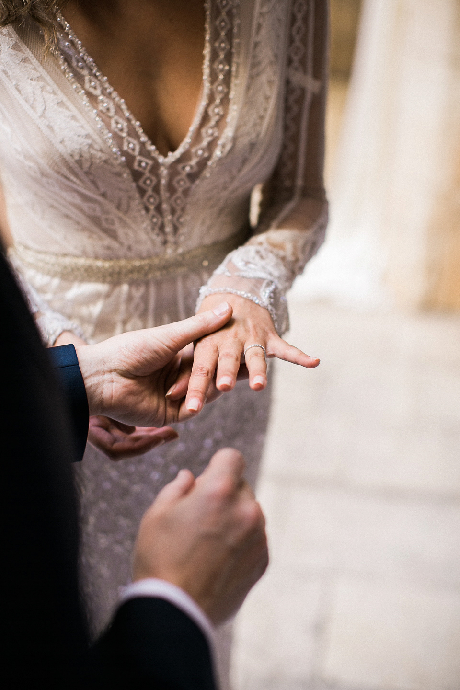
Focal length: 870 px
the spot at <155, 567> camera range: 847 mm
the white shirt cuff seen at <172, 599> camera depth: 823 mm
more distant: the spot at <208, 0> or the spot at <205, 436>: The spot at <205, 436>
the dark navy suit sleeve seen at <72, 391> depth (from camera): 1004 mm
camera range to the spot at <205, 134>: 1196 mm
direct distance the dark navy suit sleeve seen at <72, 391>–the white shirt cuff seen at <172, 599>: 289 mm
